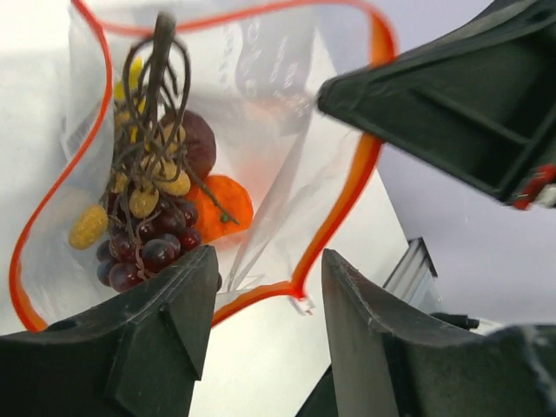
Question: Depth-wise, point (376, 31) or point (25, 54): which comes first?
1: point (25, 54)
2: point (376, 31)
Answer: 2

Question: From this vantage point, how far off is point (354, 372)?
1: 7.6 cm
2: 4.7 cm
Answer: 1

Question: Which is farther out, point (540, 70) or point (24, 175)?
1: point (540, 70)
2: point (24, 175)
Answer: 2

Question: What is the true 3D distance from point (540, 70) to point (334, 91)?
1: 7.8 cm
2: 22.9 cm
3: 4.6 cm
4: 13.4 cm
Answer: 1

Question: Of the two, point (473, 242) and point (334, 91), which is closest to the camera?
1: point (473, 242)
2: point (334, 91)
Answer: 2

